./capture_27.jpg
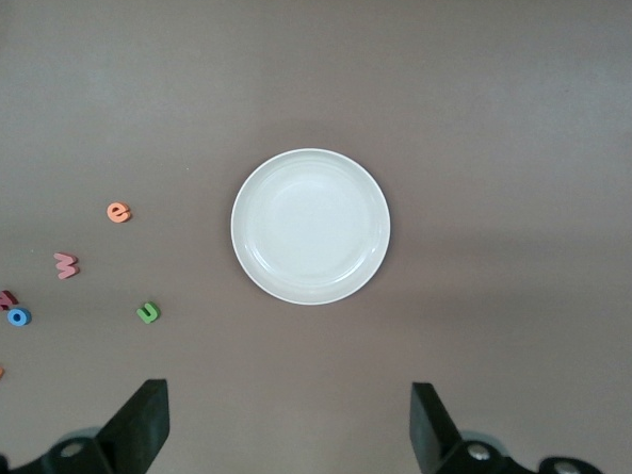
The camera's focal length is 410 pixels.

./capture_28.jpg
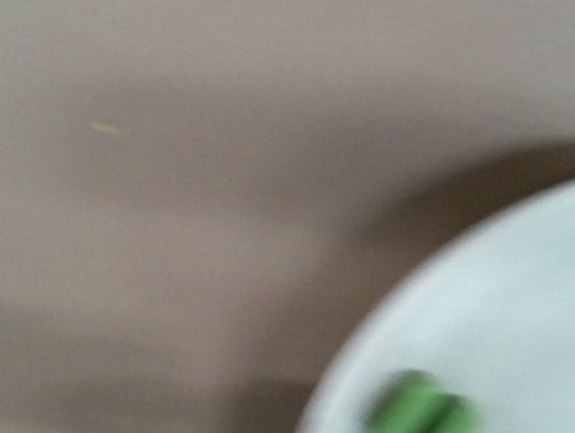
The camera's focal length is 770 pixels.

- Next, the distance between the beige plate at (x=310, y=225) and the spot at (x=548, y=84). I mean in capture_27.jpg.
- 33.9 centimetres.
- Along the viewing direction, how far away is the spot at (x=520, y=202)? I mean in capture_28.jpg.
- 19.8 centimetres.
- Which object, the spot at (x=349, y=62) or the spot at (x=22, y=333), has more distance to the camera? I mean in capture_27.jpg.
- The spot at (x=22, y=333).
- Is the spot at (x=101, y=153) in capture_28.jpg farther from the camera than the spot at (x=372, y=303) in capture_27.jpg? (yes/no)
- No.
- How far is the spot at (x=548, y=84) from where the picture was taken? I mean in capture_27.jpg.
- 49.8 centimetres.
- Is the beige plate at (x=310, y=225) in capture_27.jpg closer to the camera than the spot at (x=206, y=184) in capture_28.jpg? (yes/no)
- No.
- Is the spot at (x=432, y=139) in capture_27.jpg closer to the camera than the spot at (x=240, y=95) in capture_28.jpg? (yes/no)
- No.
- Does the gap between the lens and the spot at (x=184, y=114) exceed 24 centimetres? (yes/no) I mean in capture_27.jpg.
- Yes.
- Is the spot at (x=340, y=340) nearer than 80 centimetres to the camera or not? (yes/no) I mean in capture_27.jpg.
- Yes.
